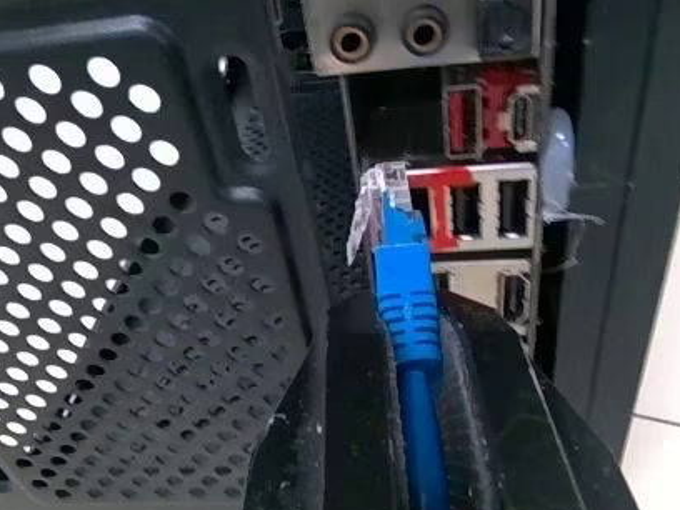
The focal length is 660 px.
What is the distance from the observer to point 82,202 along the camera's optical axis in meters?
0.123

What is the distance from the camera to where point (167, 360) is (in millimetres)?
152

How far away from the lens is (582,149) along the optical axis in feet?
0.369

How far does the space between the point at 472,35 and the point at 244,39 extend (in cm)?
3.5

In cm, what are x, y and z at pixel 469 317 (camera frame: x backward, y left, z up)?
(-7.9, -1.5, -0.7)

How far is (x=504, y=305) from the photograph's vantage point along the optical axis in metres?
0.137

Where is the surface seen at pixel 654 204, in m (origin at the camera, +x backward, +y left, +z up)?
(-0.117, -0.056, 0.009)

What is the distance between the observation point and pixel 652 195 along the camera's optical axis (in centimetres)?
11.6

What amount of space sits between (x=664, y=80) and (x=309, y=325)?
81 mm

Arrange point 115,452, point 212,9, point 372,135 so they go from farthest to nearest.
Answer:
point 115,452 → point 372,135 → point 212,9

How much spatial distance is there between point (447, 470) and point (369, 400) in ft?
0.046

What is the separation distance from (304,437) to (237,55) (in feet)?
0.217

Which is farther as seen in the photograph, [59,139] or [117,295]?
[117,295]

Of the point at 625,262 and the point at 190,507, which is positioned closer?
the point at 625,262

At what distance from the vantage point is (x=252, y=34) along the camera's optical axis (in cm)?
10.2

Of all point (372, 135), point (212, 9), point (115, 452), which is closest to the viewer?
point (212, 9)

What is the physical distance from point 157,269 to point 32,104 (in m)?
0.040

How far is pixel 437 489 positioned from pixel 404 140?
6.8 cm

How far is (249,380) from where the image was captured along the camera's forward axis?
15.7 cm

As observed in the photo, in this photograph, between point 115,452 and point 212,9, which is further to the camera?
point 115,452

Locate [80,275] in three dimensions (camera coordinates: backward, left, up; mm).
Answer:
(-136, 54, -4)

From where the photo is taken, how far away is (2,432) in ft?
0.569

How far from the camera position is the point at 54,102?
0.358ft
